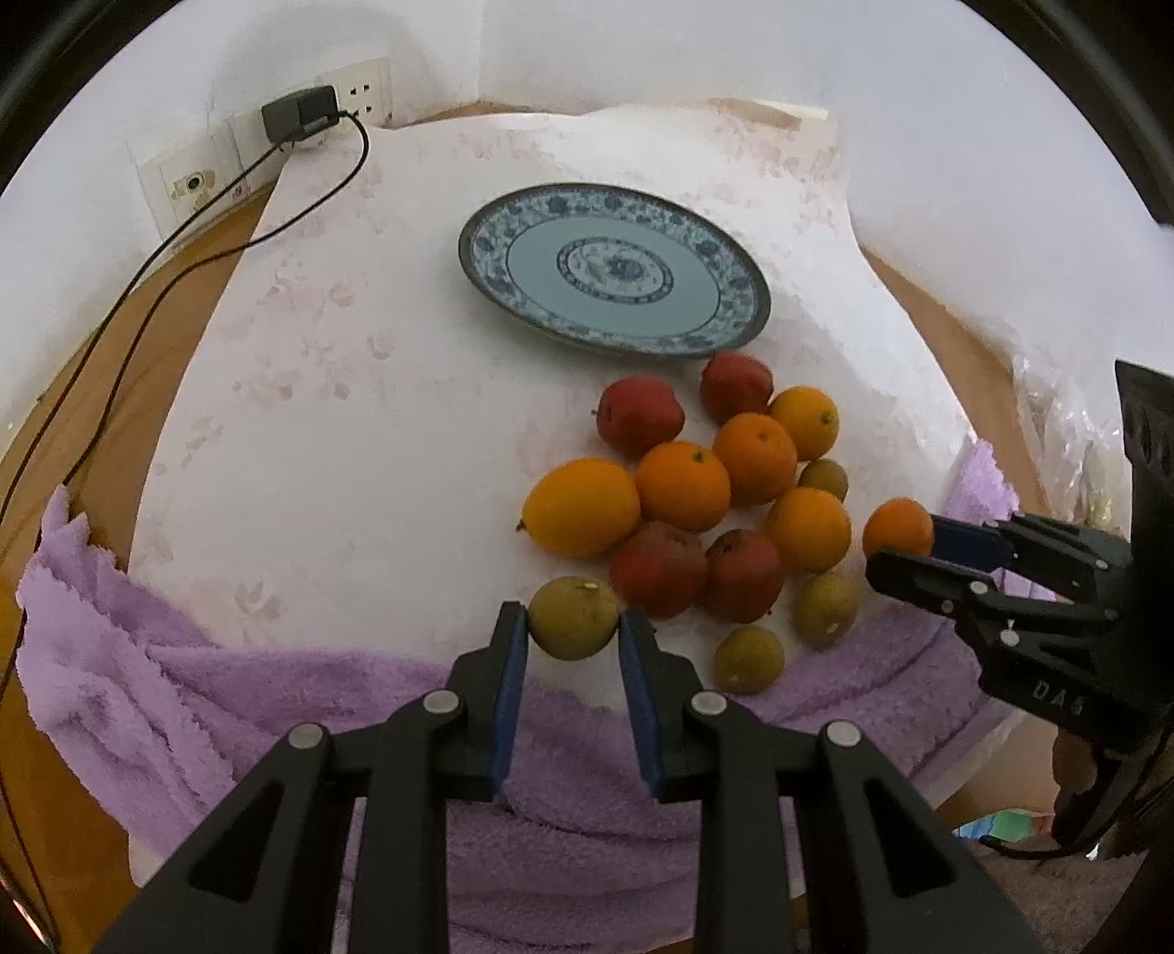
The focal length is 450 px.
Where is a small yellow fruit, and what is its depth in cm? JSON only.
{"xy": [585, 505], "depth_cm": 13.9}
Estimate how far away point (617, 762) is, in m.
0.114
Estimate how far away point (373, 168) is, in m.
0.262
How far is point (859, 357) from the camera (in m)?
0.241
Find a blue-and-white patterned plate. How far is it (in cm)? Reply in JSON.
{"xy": [601, 266], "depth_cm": 23.1}
